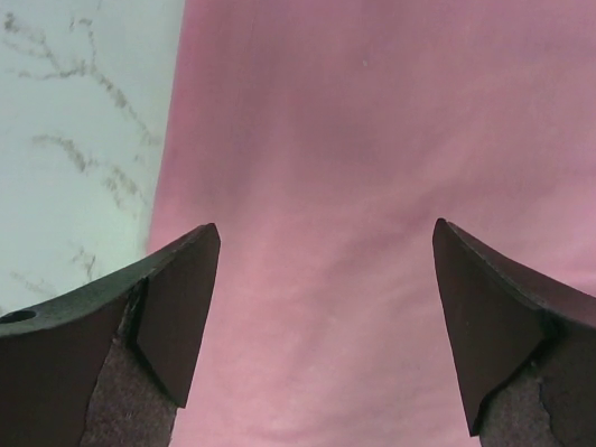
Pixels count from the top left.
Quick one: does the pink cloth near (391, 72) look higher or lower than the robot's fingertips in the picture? Higher
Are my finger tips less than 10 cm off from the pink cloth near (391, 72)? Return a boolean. True
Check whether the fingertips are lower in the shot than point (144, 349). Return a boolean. False
